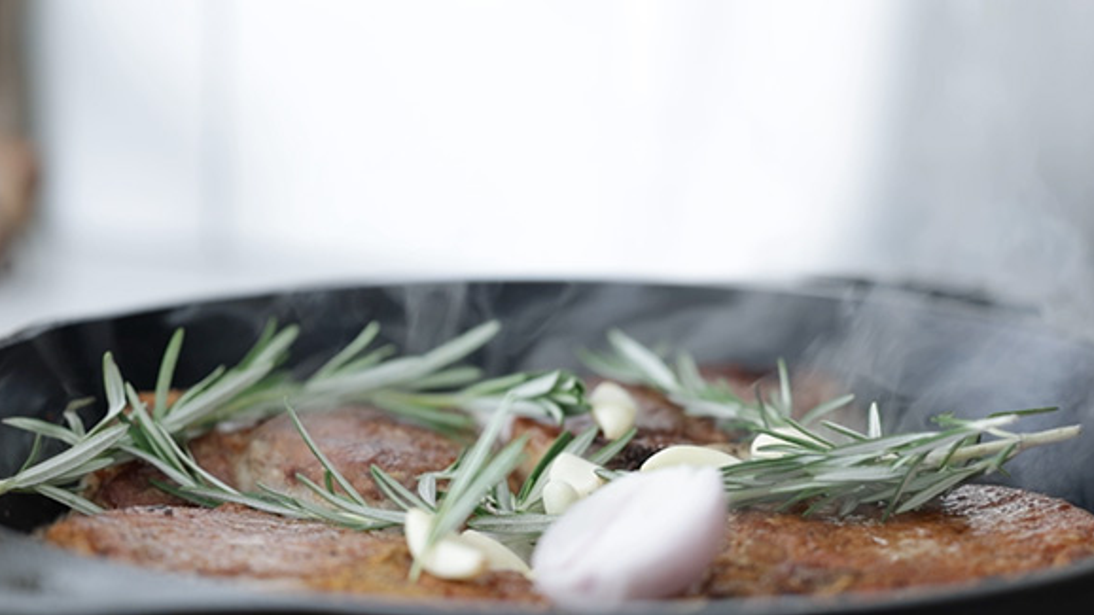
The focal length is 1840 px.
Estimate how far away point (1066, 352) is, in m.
0.472
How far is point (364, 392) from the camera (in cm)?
47.2
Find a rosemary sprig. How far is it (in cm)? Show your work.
Location: (833, 453)
Edges: (583, 358), (1076, 434)
Span in pixels = √((1076 − 583)² + (434 − 358)²) = 499 px
True span ≈ 10.5 cm
Depth = focal length × true span ÷ span in pixels = 1840 × 10.5 ÷ 499 = 38.7 cm
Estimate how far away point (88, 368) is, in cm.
46.1
